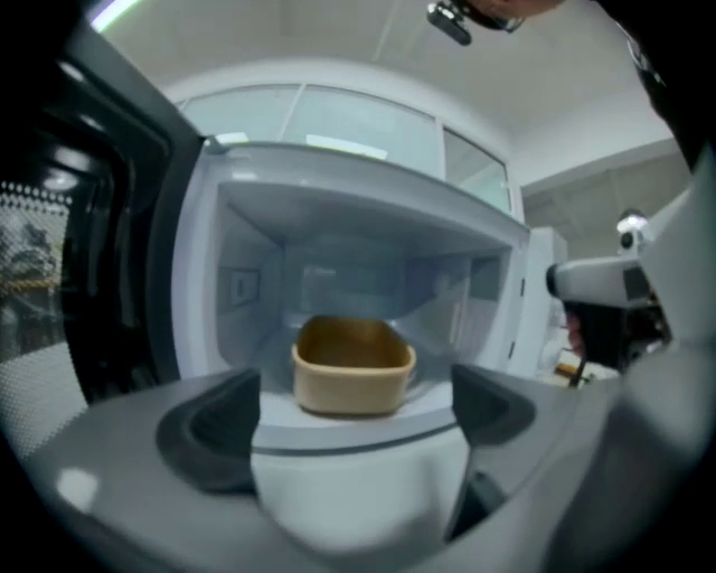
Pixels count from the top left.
Give me the difference in range between point (498, 281) and point (418, 178), the first being farther. Use millimetres. Roughly is fine. Answer in a sentence.
Compared with point (418, 178), point (498, 281) is farther from the lens by 60 millimetres.
How far off is point (458, 197) from whoever took this picture, in millimetres? Roughly is fine. Answer in a sentence.
The camera sees point (458, 197) at a depth of 122 millimetres.
what is distance of point (405, 170) to the camera
Use millimetres. Roughly is fine. Answer in a sentence.
The distance from the camera to point (405, 170) is 108 millimetres.
How far into the scene is point (351, 158), counting from the camera, in millimetres? Roughly is fine. Answer in a sentence.
Point (351, 158) appears at a camera distance of 99 millimetres.
